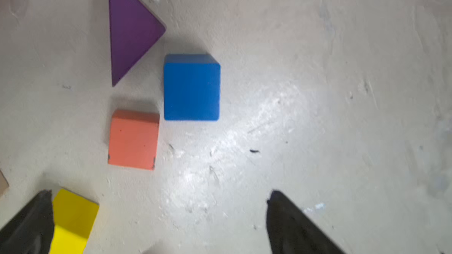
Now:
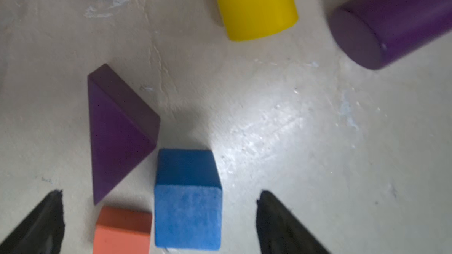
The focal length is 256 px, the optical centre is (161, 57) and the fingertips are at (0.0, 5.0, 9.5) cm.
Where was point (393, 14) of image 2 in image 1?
out of view
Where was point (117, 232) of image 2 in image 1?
[130, 121]
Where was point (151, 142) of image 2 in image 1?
[160, 28]
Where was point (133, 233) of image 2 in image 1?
[144, 122]
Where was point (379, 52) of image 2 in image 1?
out of view
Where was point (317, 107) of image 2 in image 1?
[300, 13]
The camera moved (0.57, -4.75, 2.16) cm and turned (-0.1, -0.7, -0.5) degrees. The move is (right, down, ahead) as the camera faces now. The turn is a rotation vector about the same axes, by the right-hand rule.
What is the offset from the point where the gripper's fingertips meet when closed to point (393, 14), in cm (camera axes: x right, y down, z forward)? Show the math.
Same point in image 1: out of view, so can't triangulate
Estimated depth ≈ 9.4 cm
Right of the camera = (x - centre x) · depth / focal length = (393 - 161) · 9.4 / 256 = 8.5 cm
Down from the camera = (y - centre y) · depth / focal length = (14 - 57) · 9.4 / 256 = -1.6 cm
Offset = (right, down, depth) - fingertips = (8.5, -1.6, 9.4) - (0.0, 5.0, 9.5) = (8.5, -6.6, -0.1) cm
Would closing now pinch that exact spot? no
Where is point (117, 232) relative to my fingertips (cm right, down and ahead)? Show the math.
Same point in image 1: (130, 121)
Lens distortion: small
Corrected for the turn = (130, 121) rotated by (0.1, 0.7, 0.5) degrees = (133, 120)
Disparity in y = 120 - 232 = -112 px
Pixels from centre = 120 - 57 = 63 px
Depth = (focal length · move down - pixels from centre · move ahead) / disparity = (256 · (-4.75) - 63 · 2.16) / (-112) = (-1216 - 136.08) / (-112) = -1352.08 / (-112) = 12.1 cm
Right of the camera ≈ -2.1 cm
Down from the camera ≈ 7.8 cm
Offset = (right, down, depth) - fingertips = (-2.1, 7.8, 12.1) - (0.0, 5.0, 9.5) = (-2.1, 2.8, 2.6) cm
Would closing now pinch that exact spot? no
